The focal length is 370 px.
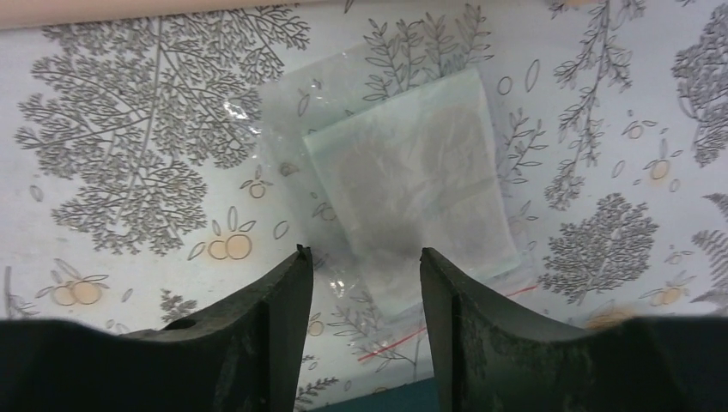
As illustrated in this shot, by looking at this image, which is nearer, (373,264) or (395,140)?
(395,140)

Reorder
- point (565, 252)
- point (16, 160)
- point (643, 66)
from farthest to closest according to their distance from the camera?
point (565, 252) → point (643, 66) → point (16, 160)

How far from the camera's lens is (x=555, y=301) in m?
0.187

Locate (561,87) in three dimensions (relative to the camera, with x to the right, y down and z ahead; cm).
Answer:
(7.5, -4.8, 14.3)

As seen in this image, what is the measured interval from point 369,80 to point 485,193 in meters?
0.066

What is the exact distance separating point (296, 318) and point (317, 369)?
0.074m

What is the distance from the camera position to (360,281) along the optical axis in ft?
0.528

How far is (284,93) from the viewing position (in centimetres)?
12.6

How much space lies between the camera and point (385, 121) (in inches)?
5.18

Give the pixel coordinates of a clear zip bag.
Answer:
(403,184)

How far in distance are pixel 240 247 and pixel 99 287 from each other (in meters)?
0.056

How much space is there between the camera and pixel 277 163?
0.135 metres

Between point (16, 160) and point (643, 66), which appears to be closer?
point (16, 160)

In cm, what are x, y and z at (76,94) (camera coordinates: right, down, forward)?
(-9.1, -3.6, 11.5)

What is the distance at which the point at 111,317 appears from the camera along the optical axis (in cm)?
14.6

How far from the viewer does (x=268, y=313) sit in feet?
0.276

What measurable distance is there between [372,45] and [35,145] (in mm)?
114

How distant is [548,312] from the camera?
0.621 feet
